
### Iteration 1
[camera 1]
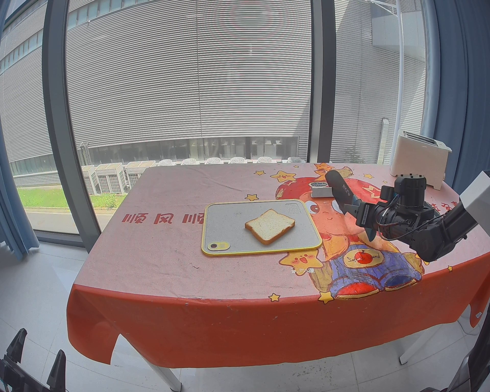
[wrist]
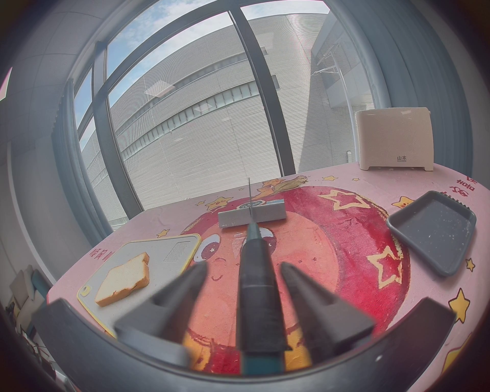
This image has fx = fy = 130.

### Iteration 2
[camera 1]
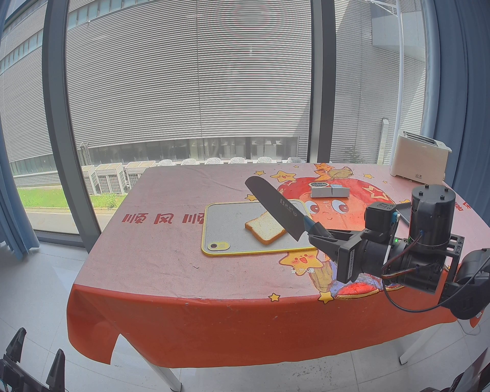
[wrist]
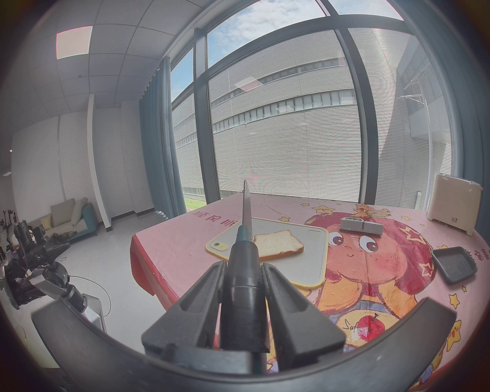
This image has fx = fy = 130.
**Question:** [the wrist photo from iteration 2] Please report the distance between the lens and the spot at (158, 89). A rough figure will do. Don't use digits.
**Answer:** fifty-seven inches

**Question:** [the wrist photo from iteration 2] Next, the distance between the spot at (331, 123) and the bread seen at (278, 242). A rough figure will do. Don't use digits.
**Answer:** thirty-six inches

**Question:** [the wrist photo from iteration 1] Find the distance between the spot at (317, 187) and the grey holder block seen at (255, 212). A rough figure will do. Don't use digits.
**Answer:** seven inches

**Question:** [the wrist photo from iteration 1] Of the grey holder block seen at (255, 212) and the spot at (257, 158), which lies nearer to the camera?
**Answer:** the grey holder block seen at (255, 212)

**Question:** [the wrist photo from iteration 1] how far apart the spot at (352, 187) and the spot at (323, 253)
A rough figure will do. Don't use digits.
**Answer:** seven inches

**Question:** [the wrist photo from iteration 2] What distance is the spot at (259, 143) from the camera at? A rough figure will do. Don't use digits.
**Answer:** forty-four inches

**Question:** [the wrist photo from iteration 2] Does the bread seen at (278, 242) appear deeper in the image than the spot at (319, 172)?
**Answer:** nope

